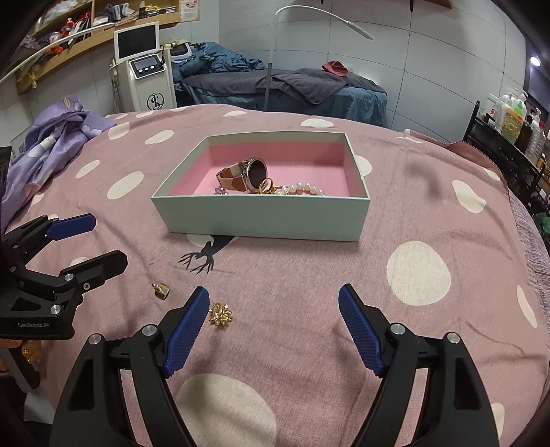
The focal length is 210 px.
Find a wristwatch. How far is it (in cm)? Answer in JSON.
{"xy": [245, 176], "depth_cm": 22.4}
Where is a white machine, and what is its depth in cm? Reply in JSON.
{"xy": [142, 76], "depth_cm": 88.5}
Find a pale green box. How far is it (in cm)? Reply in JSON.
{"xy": [314, 218], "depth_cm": 16.9}
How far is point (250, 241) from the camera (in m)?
0.195
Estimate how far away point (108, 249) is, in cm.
18.2
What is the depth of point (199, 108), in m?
0.490
